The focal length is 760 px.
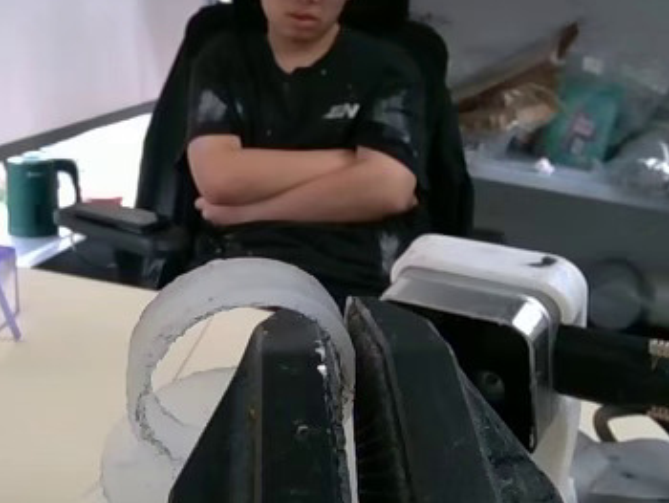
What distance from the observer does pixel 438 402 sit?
0.07 meters

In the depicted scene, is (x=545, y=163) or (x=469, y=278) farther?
(x=545, y=163)

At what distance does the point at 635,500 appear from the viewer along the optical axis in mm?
252

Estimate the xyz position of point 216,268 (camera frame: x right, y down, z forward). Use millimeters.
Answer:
(-15, 2, 97)

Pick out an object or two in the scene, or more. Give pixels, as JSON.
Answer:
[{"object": "white plunger ring", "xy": [224, 308]}]

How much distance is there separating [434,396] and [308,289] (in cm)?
2.7

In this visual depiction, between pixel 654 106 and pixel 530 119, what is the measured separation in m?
0.23

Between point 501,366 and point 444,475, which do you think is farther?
point 501,366

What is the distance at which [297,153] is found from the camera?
1.18 metres

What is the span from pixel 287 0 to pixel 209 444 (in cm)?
113.9

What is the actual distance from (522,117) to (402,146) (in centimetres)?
46.1

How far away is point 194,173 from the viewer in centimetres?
119.6

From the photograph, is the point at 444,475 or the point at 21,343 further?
the point at 21,343

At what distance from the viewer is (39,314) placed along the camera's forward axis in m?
0.62

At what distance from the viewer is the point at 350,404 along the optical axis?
91mm

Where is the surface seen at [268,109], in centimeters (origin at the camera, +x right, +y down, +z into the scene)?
(-10.9, -22.7, 121.8)

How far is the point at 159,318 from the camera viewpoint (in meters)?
0.10

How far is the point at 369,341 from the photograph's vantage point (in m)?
0.09
